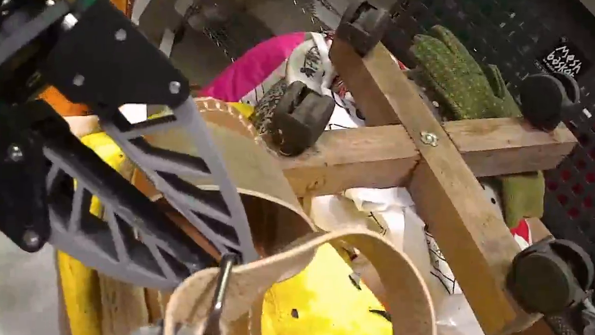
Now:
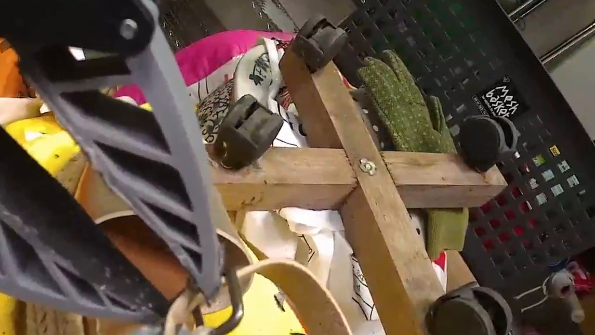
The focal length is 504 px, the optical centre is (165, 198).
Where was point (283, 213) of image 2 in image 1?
[349, 194]
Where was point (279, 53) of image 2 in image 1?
[328, 44]
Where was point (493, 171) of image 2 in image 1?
[561, 129]
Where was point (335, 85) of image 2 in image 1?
[386, 65]
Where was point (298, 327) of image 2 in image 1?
[377, 305]
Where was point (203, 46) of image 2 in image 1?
[255, 53]
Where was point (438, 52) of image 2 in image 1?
[491, 22]
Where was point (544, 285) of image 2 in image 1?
out of view
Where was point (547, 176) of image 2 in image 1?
out of view
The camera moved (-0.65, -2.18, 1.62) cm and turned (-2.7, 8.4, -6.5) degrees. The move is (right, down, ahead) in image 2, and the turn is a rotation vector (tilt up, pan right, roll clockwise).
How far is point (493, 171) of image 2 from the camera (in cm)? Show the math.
In image 1: (561, 129)
Lens distortion: too large to triangulate
Depth ~ 46.8 cm
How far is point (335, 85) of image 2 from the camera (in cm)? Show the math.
In image 1: (386, 65)
Lens distortion: too large to triangulate
Depth ~ 47.7 cm
